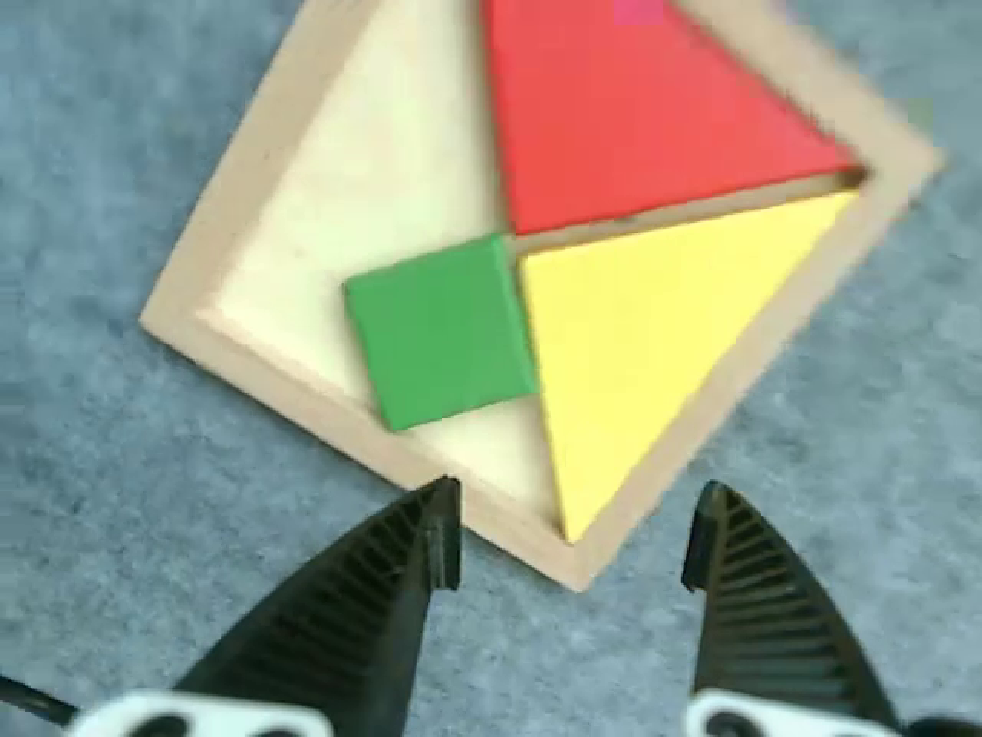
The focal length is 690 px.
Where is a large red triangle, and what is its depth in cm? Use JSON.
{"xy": [629, 115], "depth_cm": 13.3}
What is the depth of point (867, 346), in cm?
15.7
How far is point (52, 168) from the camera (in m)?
0.147
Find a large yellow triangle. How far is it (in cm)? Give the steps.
Position in the image: (635, 315)
Opposite edges: (565, 249), (710, 366)
Size in pixels = sqrt((710 - 565)**2 + (366 - 249)**2) = 186 px
Actual size ~ 4.1 cm
Depth = focal length * actual size / size in pixels = 690 * 4.1 / 186 = 15.2 cm
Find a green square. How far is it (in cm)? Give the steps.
Position in the image: (438, 318)
Opposite edges: (364, 355), (522, 310)
Size in pixels = sqrt((522 - 364)**2 + (355 - 310)**2) = 164 px
Actual size ~ 3.5 cm
Depth = focal length * actual size / size in pixels = 690 * 3.5 / 164 = 14.7 cm
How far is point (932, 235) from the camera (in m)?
0.150
